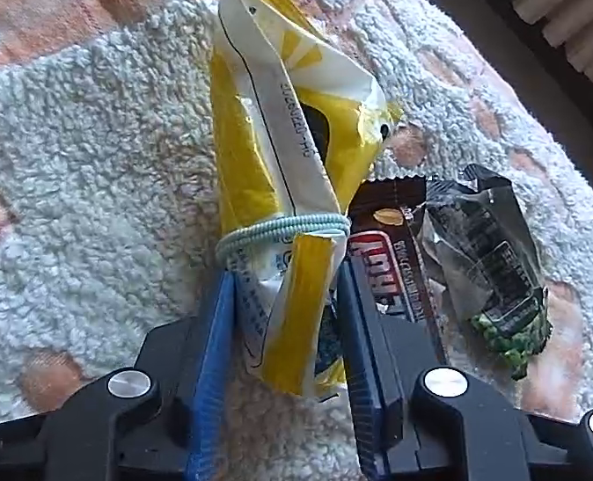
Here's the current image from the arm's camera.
Operator: Estimate how far from the lens the spot at pixel (470, 121) is.
Robot: Depth: 21.8 cm.
Operator: Please report the distance between the lens and the yellow wrapper near (281, 141).
Robot: Close to 13.3 cm.
Operator: From where the camera stands, is the spot at pixel (167, 465) or the spot at pixel (135, 55) closer?
Robot: The spot at pixel (167, 465) is closer to the camera.
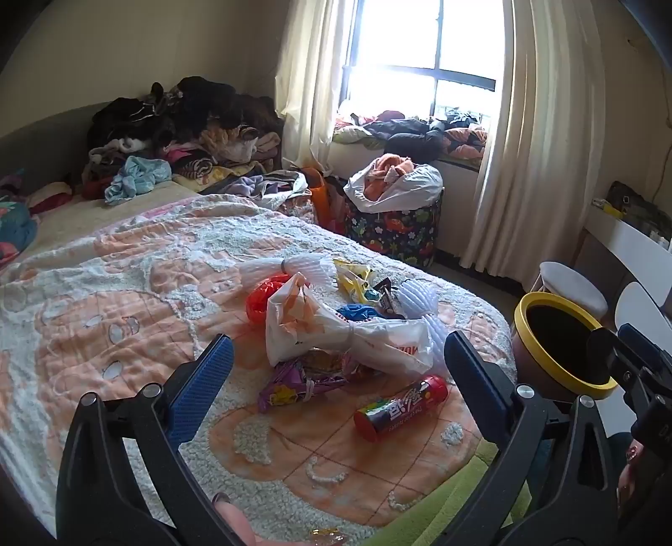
Operator: Estimate how far from the lens the knotted white plastic bag near (336, 336) is.
Robot: Depth: 23.3 cm.
Operator: Please report the distance between the lens and the purple wrapper near (294, 384).
Robot: Close to 20.8 cm.
Operator: From where the camera stands, is the spot at pixel (208, 246) or the red candy tube near (399, 410) closer?
Robot: The red candy tube near (399, 410) is closer to the camera.
